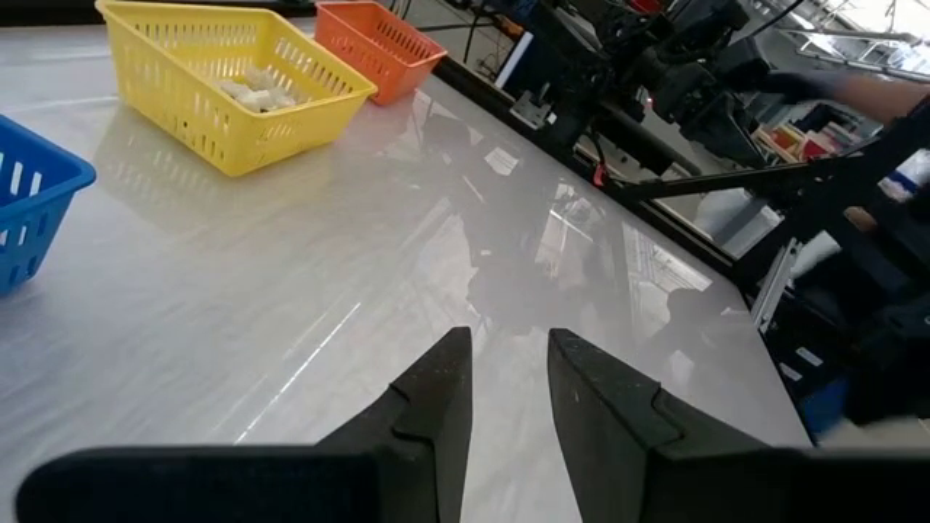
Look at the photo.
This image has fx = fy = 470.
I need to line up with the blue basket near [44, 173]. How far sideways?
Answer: 0.170 m to the left or so.
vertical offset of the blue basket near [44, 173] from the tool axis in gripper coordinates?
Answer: Move the gripper 0.028 m up.
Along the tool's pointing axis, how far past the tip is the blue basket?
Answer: 0.079 m from the fingertips.
